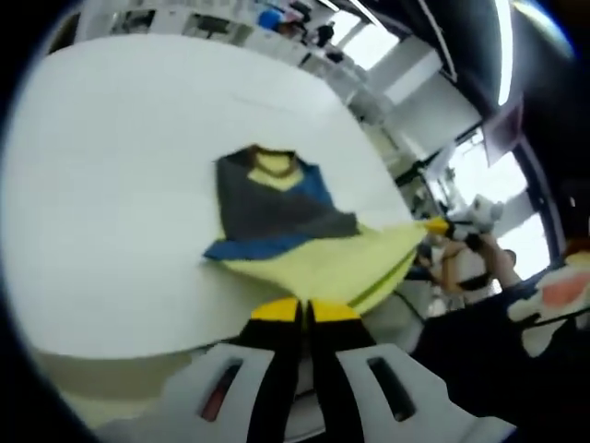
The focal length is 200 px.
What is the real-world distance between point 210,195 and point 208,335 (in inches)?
9.23

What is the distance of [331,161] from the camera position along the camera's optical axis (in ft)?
2.03

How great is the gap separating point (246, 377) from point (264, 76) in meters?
0.92

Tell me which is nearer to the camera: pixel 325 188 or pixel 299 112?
pixel 325 188

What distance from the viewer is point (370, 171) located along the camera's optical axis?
2.529 ft

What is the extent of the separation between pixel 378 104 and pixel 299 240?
12.761 feet

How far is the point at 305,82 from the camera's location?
91.4 centimetres

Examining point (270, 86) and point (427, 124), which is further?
point (427, 124)

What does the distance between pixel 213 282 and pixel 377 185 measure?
0.70 meters

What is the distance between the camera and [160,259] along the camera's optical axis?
226 millimetres

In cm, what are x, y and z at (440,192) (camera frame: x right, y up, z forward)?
(83.2, 14.1, 96.9)

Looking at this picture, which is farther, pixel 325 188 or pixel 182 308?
pixel 325 188

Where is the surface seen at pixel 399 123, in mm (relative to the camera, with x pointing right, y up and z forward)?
(2489, 2374, 4192)

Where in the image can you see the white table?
(111, 212)

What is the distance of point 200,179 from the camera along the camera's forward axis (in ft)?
1.06

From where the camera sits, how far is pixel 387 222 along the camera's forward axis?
651 millimetres

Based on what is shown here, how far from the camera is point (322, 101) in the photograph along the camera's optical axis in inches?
34.77

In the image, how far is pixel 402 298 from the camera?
35.3cm
